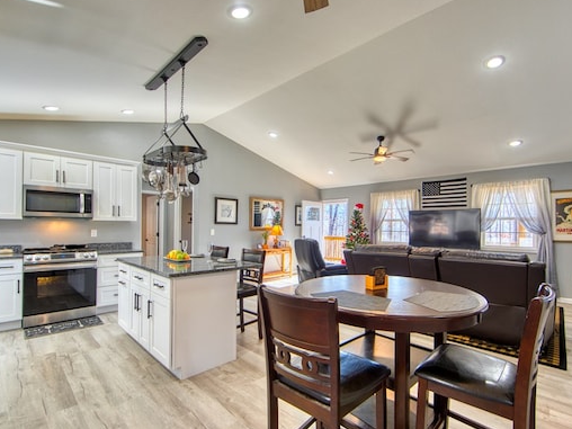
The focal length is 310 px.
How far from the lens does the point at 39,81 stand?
3.14 meters

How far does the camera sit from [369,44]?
347 centimetres

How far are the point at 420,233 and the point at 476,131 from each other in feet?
8.25

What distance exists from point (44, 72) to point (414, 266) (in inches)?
162

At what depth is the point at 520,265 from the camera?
2795mm

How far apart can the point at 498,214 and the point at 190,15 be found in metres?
6.03

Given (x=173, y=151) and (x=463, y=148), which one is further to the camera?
(x=463, y=148)

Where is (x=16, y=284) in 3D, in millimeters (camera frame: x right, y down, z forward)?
(-3188, 834, 3824)

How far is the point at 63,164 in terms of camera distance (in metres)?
4.43

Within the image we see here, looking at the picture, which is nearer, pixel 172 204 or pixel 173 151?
pixel 173 151

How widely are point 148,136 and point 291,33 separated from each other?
3547 mm

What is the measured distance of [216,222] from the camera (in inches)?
259

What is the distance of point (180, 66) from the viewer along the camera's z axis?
3.11 m

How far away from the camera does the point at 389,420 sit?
190 centimetres

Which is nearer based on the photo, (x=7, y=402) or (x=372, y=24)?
(x=7, y=402)

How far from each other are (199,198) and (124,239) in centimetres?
163

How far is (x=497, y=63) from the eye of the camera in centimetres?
340

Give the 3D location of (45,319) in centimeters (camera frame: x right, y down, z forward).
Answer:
(-298, 131, 398)

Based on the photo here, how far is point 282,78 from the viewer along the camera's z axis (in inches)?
160

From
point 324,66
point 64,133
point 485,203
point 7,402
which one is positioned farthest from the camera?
point 485,203

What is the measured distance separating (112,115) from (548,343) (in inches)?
245

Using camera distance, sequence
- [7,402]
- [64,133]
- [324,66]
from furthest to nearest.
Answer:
[64,133]
[324,66]
[7,402]

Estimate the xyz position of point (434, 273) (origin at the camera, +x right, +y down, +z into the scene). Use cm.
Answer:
(162, 64, 333)
